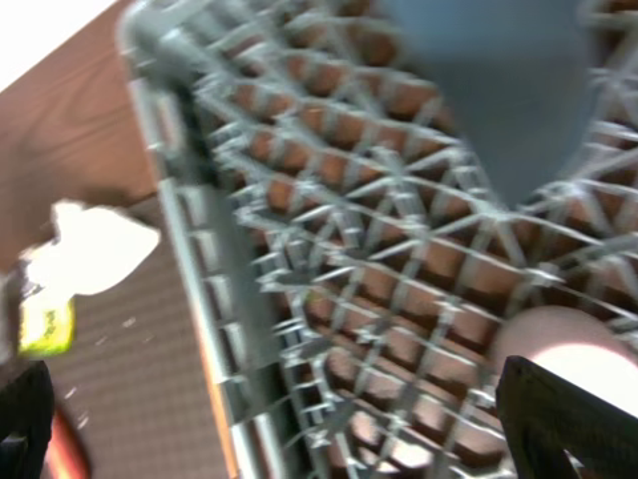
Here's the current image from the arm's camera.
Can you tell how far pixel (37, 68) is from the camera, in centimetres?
53.8 centimetres
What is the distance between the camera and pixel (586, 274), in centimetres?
30.9 centimetres
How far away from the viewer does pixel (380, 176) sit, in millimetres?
363 millimetres
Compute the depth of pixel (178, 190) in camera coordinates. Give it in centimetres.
33.6 centimetres
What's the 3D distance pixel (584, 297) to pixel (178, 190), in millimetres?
303 millimetres
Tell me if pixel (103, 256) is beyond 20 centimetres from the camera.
yes
